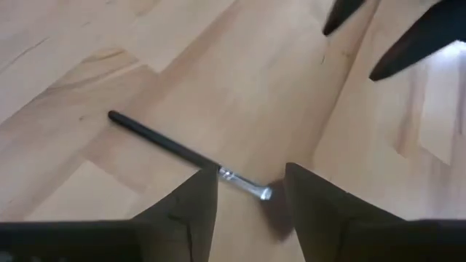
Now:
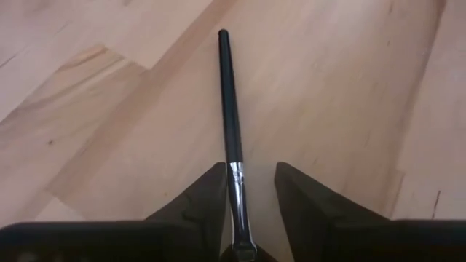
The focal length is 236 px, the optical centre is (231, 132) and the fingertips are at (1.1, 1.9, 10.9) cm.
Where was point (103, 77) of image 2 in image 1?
[122, 73]
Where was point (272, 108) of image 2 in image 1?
[243, 114]
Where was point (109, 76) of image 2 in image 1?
[127, 73]
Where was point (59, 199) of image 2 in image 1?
[91, 161]
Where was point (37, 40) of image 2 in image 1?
[63, 32]
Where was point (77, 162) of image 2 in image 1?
[104, 136]
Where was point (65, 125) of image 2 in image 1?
[93, 106]
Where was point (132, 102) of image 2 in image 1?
[146, 96]
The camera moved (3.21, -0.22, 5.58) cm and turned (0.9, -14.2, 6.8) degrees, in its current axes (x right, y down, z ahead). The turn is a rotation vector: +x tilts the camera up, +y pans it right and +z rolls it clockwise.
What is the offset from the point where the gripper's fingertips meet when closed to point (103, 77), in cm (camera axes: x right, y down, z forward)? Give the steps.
Same point in image 1: (122, 73)
Lens distortion: small
Corrected for the turn = (122, 73) rotated by (-0.9, 14.2, -6.8) degrees = (182, 90)
Parallax in x = 182 - 103 = 79 px
Pixels from centre = 182 - 231 = -49 px
Depth = (focal length · move right - pixels from centre · move ahead) / parallax = (236 · 3.21 - (-49) · 5.58) / 79 = (757.56 - (-273.42)) / 79 = 1030.98 / 79 = 13.1 cm
Right of the camera = (x - centre x) · depth / focal length = (103 - 231) · 13.1 / 236 = -7.1 cm
Down from the camera = (y - centre y) · depth / focal length = (77 - 132) · 13.1 / 236 = -3.1 cm
Offset = (right, down, depth) - fingertips = (-7.1, -3.1, 13.1) - (1.1, 1.9, 10.9) = (-8.2, -5.0, 2.2) cm
Would the fingertips close on that exact spot? no
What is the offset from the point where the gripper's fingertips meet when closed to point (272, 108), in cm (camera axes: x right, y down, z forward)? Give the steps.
Same point in image 1: (243, 114)
Lens distortion: small
Corrected for the turn = (243, 114) rotated by (-0.9, 14.2, -6.8) degrees = (301, 112)
Parallax in x = 301 - 272 = 29 px
Pixels from centre = 301 - 231 = 70 px
Depth = (focal length · move right - pixels from centre · move ahead) / parallax = (236 · 3.21 - 70 · 5.58) / 29 = (757.56 - 390.6) / 29 = 366.96 / 29 = 12.7 cm
Right of the camera = (x - centre x) · depth / focal length = (272 - 231) · 12.7 / 236 = 2.2 cm
Down from the camera = (y - centre y) · depth / focal length = (108 - 132) · 12.7 / 236 = -1.3 cm
Offset = (right, down, depth) - fingertips = (2.2, -1.3, 12.7) - (1.1, 1.9, 10.9) = (1.1, -3.2, 1.8) cm
Would the fingertips close on that exact spot? no
